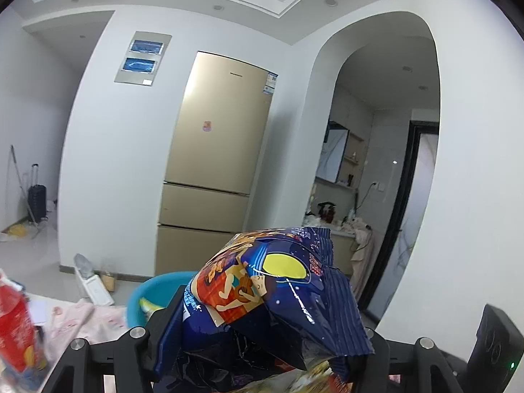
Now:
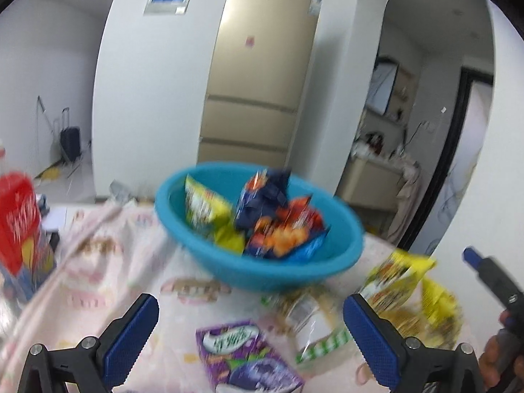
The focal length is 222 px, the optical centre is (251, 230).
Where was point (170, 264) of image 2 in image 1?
hidden
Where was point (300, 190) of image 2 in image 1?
hidden
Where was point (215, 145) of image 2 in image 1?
[173, 229]
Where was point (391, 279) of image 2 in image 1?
[317, 374]
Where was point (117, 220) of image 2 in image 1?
[92, 320]
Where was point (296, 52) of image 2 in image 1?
[249, 135]
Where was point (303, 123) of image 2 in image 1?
[257, 201]
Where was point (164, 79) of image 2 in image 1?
[128, 155]
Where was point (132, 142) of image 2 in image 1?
[95, 216]
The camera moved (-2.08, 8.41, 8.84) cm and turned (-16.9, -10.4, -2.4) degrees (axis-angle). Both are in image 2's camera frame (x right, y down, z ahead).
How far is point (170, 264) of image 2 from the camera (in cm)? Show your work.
In image 1: hidden, so can't triangulate
Depth by eye ~ 32.4 cm
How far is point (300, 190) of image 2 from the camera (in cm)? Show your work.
In image 1: hidden, so can't triangulate
Depth by eye ~ 46.7 cm
